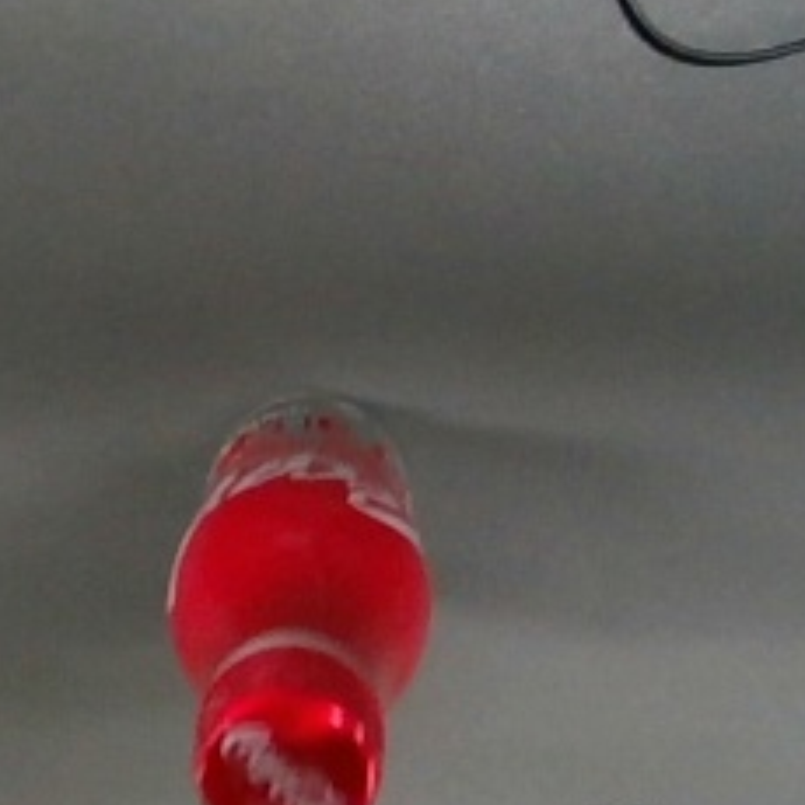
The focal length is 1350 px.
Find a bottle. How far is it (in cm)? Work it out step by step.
Pixel: (295, 586)
Opposite edges: (169, 626), (428, 626)
Apparent size = 428 − 169 = 259 px
True size ≈ 5.2 cm
Distance from the camera = focal length × true size ÷ apparent size = 1350 × 5.2 ÷ 259 = 27.1 cm
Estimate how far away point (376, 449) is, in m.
0.350
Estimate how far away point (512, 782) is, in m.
0.385
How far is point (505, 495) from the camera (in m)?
0.372
